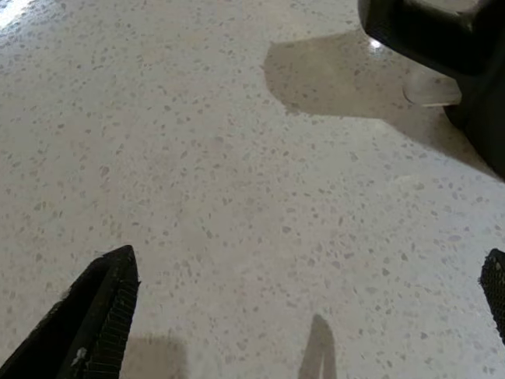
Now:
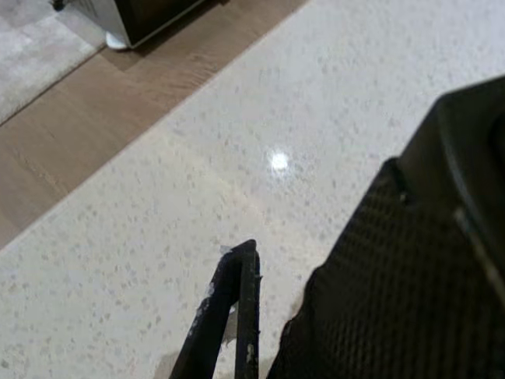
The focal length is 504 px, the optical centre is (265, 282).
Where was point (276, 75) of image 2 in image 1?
out of view
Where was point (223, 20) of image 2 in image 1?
out of view
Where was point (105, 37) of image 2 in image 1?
out of view
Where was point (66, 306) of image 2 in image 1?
out of view
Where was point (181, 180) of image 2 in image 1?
out of view
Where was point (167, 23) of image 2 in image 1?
out of view
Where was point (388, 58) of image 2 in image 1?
out of view
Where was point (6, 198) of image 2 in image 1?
out of view
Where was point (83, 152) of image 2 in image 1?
out of view
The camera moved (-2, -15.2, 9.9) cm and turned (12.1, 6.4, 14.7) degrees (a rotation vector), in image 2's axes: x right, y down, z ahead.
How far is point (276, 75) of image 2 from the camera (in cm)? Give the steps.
Same point in image 1: out of view, so can't triangulate
Depth by eye ≈ 31.0 cm
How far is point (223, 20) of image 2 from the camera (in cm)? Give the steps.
Same point in image 1: out of view, so can't triangulate
Depth by eye ≈ 162.7 cm
